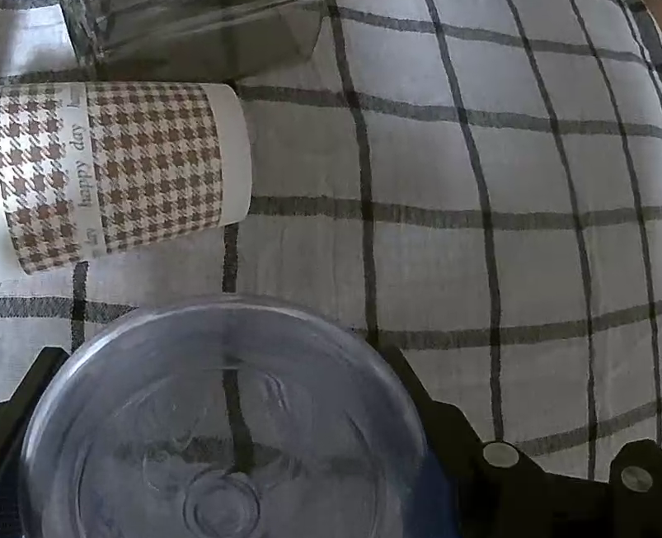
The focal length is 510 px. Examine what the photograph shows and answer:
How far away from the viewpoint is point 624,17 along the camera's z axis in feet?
0.966

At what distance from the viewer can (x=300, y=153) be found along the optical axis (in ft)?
0.684

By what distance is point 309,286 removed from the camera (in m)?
0.199

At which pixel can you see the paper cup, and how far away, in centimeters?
(102, 181), 13.2 centimeters

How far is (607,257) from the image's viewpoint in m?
0.242

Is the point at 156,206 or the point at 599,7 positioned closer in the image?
the point at 156,206

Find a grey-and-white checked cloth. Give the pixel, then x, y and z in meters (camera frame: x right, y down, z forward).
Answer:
(473, 176), at (0.068, -0.041, 0.229)

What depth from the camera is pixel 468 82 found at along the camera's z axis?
0.240m

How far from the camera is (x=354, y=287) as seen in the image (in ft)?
0.667

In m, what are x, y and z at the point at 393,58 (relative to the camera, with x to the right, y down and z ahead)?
(0.034, -0.100, 0.231)

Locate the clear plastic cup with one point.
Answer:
[226, 482]

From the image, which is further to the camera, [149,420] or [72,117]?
[72,117]

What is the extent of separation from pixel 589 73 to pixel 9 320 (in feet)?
1.093

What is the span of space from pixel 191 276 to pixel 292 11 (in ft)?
0.353

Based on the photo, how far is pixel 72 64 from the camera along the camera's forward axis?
19.0cm

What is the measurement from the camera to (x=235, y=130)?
15.1cm

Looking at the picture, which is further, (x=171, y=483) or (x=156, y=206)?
(x=156, y=206)

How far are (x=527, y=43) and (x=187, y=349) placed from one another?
267 millimetres

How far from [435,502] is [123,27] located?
0.165 m

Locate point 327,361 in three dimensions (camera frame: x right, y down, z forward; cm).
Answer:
(0.0, 1.6, 8.8)
